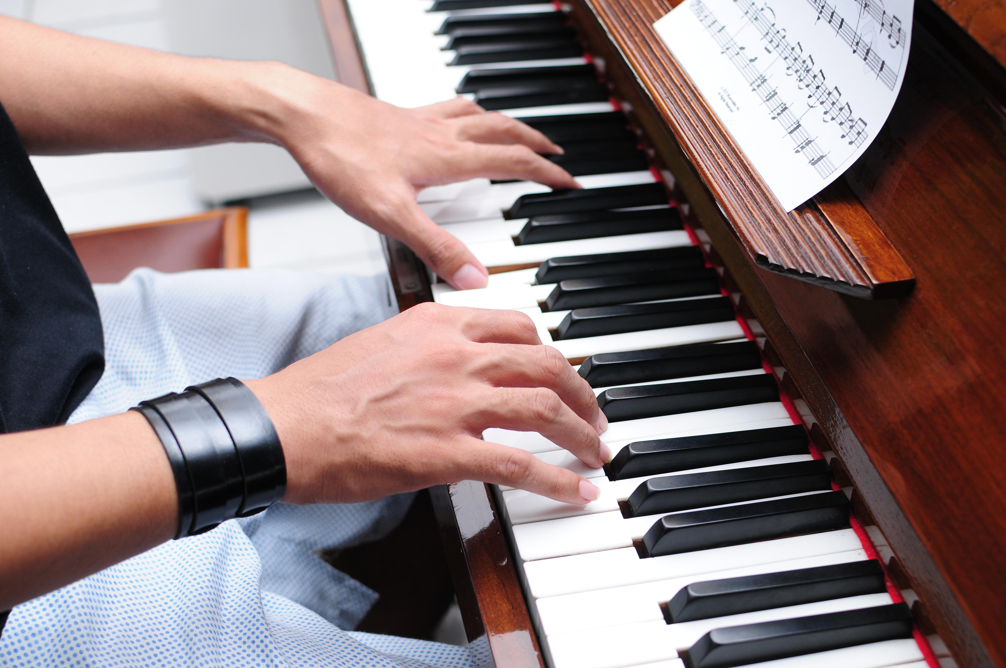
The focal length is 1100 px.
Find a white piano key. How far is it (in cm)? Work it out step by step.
Pixel: (671, 565)
Edges: (529, 580), (858, 541)
Size in the image = sqrt((858 - 529)^2 + (580 - 541)^2) = 331 px
True size ≈ 14.5 cm
Distance = focal length * true size / size in the image = 1100 * 14.5 / 331 = 48.2 cm
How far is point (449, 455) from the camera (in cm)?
47.9
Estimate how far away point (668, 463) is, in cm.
51.6
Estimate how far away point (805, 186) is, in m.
0.516
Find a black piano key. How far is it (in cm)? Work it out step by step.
Pixel: (775, 590)
Edges: (666, 608), (881, 573)
Size in the image = sqrt((881 - 666)^2 + (608 - 573)^2) = 218 px
True size ≈ 9.3 cm
Distance = focal length * true size / size in the image = 1100 * 9.3 / 218 = 46.9 cm
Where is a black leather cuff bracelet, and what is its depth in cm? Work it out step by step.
Pixel: (217, 453)
Edges: (191, 386), (243, 515)
Size in the image = sqrt((243 - 191)^2 + (515 - 386)^2) = 139 px
True size ≈ 5.7 cm
Distance = focal length * true size / size in the image = 1100 * 5.7 / 139 = 45.1 cm
